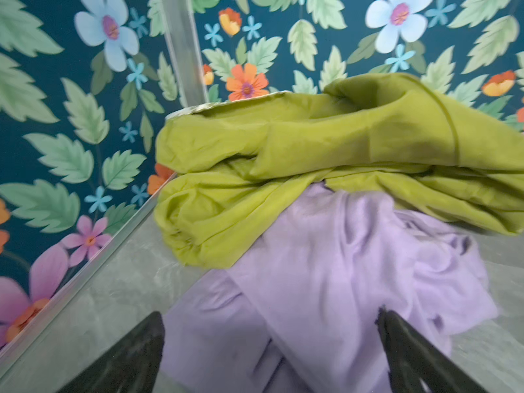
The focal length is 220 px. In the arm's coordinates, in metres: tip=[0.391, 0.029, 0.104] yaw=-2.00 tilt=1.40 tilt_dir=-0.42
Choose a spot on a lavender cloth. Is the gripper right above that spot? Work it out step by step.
Lavender cloth: at (330, 265)
Where the gripper would land: below the picture
Error right in the picture ≈ 0.039 m
Error up in the picture ≈ 0.053 m
Picture right, in the arm's axes = (cos(yaw), sin(yaw)) = (cos(-2.00), sin(-2.00)) = (-0.416, -0.909)
Picture up, in the arm's axes = (-sin(yaw), cos(yaw)) = (0.909, -0.416)
Move = error right × picture right + error up × picture up = 0.039 × (-0.416, -0.909) + 0.053 × (0.909, -0.416) = (0.032, -0.057) m
New position = tip + move = (0.391, 0.029) + (0.032, -0.057) = (0.423, -0.028) m
Distance to move = √(0.032² + (-0.057)²) = 0.065 m
Lined up (within 0.02 m)? 0.065 ≥ 0.02, so no
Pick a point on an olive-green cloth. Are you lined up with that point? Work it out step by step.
Olive-green cloth: at (347, 146)
Where the gripper would land: below the picture
Error right in the picture ≈ 0.055 m
Error up in the picture ≈ 0.104 m
Picture right, in the arm's axes = (cos(yaw), sin(yaw)) = (cos(-2.00), sin(-2.00)) = (-0.416, -0.909)
Picture up, in the arm's axes = (-sin(yaw), cos(yaw)) = (0.909, -0.416)
Move = error right × picture right + error up × picture up = 0.055 × (-0.416, -0.909) + 0.104 × (0.909, -0.416) = (0.072, -0.093) m
New position = tip + move = (0.391, 0.029) + (0.072, -0.093) = (0.463, -0.064) m
Distance to move = √(0.072² + (-0.093)²) = 0.118 m
Lined up (within 0.02 m)? 0.118 ≥ 0.02, so no
